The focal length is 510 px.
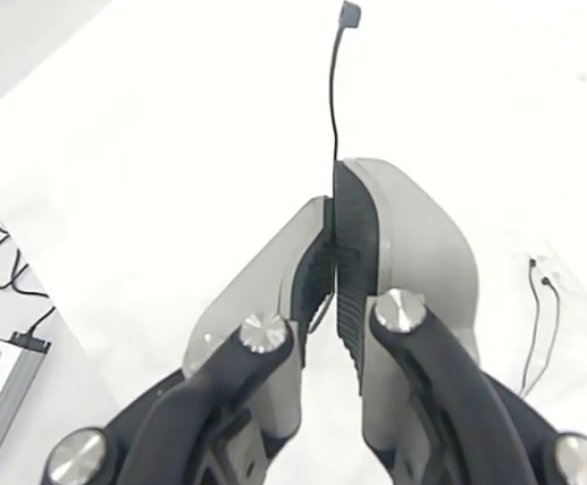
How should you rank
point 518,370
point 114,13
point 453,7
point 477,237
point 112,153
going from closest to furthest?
point 518,370 → point 477,237 → point 453,7 → point 112,153 → point 114,13

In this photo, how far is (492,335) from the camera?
12.51 inches

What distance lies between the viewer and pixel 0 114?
59.6cm

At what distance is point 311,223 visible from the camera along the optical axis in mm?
109

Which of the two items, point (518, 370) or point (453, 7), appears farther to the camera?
point (453, 7)

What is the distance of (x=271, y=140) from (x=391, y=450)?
375 millimetres

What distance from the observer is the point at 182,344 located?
0.40 metres

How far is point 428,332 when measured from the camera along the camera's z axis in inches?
3.15

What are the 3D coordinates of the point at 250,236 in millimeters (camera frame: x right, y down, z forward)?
(-32, -8, 411)

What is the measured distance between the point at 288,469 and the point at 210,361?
11.15 inches

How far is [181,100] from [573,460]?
486 mm

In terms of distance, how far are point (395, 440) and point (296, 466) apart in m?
0.27

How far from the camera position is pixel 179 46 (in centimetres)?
53.7

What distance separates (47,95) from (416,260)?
599 mm

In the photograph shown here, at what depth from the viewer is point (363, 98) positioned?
0.42 meters

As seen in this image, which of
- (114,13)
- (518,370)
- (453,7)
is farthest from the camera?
(114,13)

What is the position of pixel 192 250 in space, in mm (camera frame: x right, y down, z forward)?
(-81, 3, 426)

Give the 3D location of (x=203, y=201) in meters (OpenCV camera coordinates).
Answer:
(-0.075, -0.038, 0.441)

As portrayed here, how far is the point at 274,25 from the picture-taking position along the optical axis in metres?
0.50

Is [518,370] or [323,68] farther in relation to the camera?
[323,68]

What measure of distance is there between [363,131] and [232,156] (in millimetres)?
120

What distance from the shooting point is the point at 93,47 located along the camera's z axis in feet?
1.93

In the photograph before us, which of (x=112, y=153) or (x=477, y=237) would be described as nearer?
(x=477, y=237)
